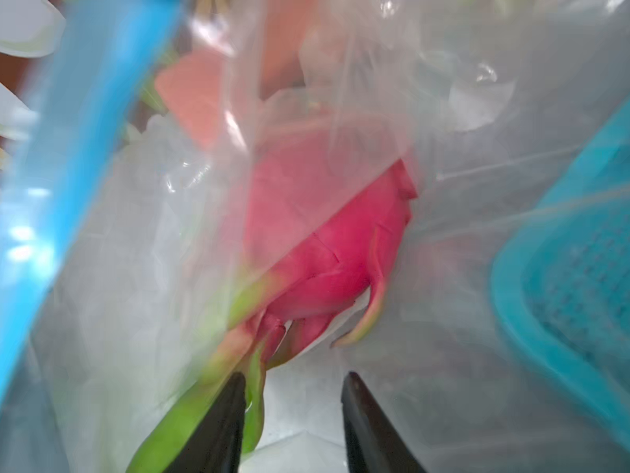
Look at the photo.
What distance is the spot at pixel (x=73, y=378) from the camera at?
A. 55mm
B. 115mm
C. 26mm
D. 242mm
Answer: D
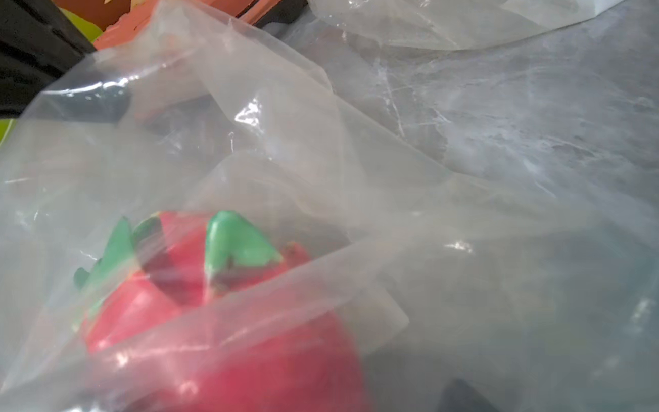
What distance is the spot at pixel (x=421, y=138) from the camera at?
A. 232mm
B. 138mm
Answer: A
